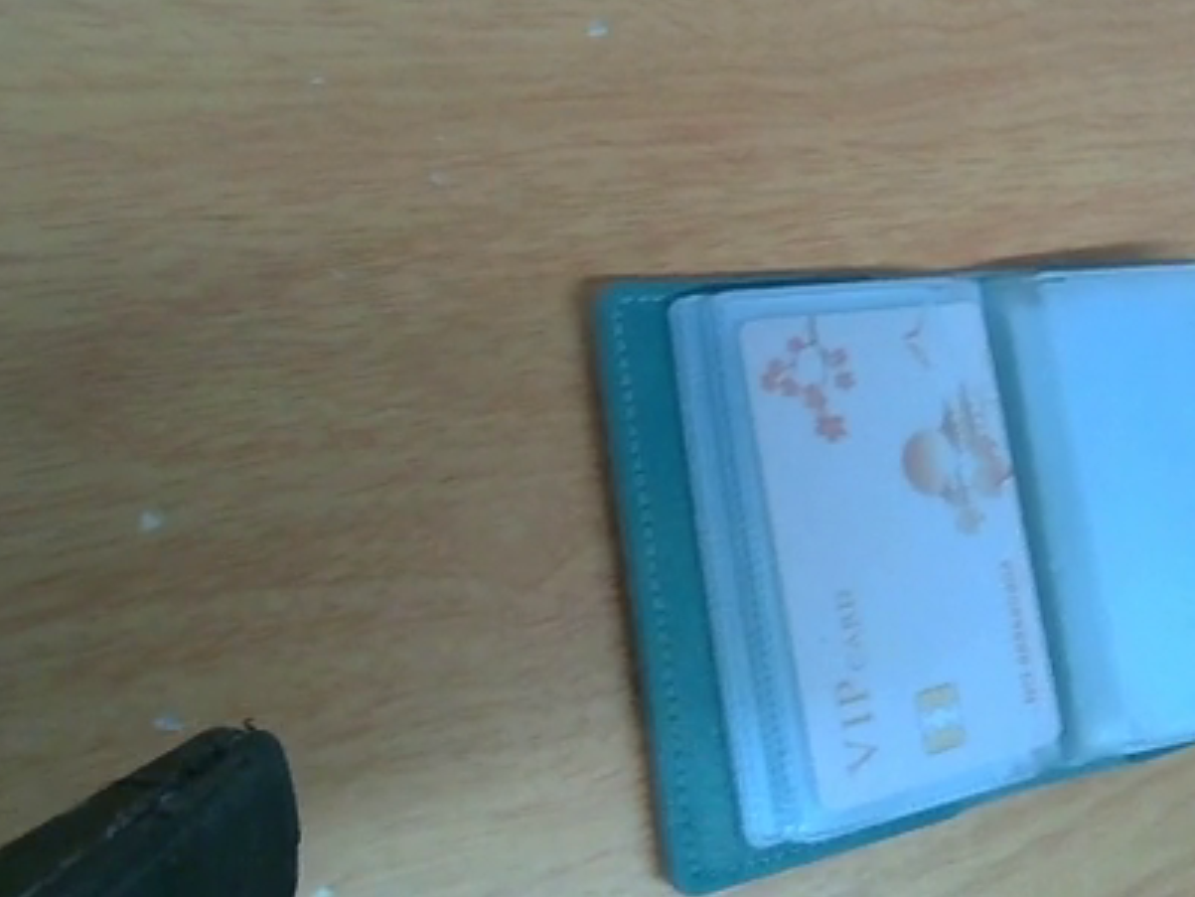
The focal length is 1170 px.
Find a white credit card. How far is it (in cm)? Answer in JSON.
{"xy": [919, 651], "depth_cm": 20.9}
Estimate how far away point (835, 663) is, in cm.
20.1
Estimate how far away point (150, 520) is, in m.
0.170
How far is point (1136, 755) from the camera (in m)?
0.235
